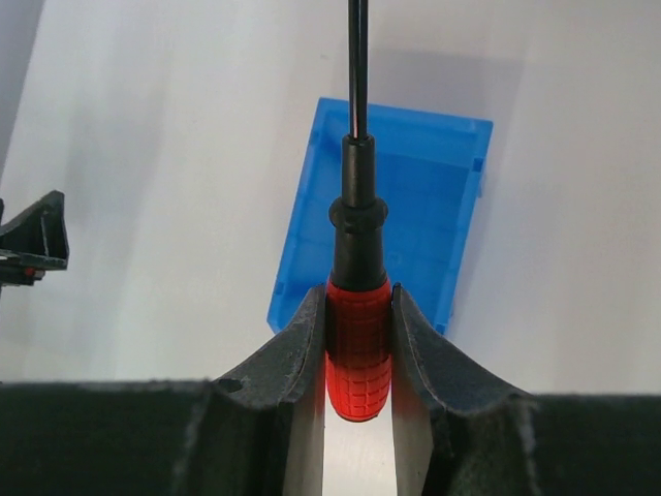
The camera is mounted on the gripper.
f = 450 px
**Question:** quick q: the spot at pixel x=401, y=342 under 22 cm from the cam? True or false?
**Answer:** true

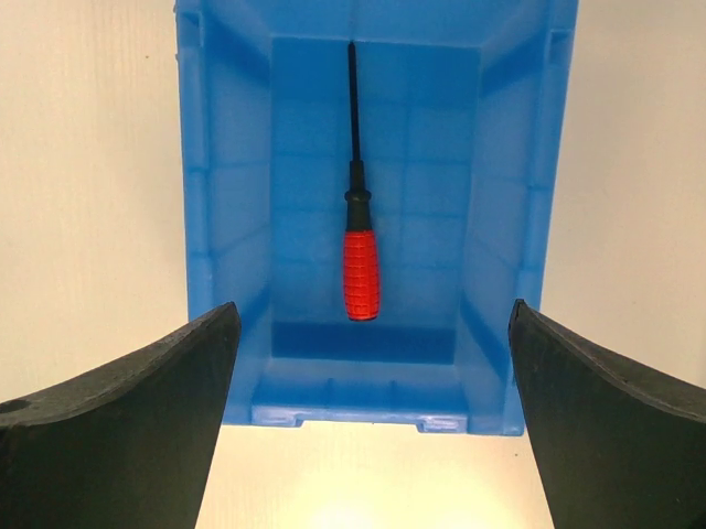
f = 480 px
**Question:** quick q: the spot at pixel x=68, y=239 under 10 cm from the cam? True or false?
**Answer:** false

